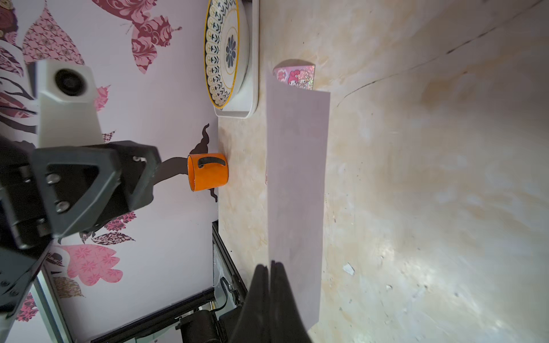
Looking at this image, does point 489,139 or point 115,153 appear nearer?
point 489,139

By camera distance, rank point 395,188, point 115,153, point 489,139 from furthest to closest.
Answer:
point 395,188
point 115,153
point 489,139

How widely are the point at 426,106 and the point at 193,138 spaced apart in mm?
551

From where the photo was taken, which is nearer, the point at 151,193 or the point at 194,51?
the point at 151,193

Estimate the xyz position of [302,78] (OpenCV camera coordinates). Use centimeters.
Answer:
(4.1, -9.5, 22.5)

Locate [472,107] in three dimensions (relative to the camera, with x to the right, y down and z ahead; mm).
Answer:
(121, -31, 113)

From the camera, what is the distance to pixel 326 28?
0.641ft

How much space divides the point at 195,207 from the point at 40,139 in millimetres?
500

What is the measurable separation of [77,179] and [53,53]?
0.42m

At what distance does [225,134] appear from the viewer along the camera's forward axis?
1.590 feet

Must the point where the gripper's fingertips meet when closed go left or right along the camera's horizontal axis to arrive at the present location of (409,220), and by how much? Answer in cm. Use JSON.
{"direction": "right", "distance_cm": 10.8}

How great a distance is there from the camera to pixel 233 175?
468mm

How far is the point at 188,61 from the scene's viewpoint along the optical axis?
50.7 cm

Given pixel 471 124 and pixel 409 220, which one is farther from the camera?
pixel 409 220

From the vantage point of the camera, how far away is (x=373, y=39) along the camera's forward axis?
0.517 ft

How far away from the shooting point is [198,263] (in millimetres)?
707

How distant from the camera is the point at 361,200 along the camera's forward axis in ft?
0.59

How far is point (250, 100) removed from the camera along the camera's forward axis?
0.34 m

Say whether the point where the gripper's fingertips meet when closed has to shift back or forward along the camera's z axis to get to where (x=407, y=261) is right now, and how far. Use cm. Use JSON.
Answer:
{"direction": "forward", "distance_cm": 5.6}

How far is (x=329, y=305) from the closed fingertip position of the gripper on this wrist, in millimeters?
186

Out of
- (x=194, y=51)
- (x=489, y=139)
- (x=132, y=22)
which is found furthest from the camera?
(x=194, y=51)

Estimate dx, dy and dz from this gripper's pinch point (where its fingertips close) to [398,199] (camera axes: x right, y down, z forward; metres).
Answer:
(0.103, -0.025, 0.057)

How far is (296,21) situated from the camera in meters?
0.23

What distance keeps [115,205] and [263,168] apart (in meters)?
0.21

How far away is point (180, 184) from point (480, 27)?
0.63 metres

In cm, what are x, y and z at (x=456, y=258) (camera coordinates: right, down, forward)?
(12.4, 5.7, 12.6)

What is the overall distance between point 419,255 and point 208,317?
16.76 inches
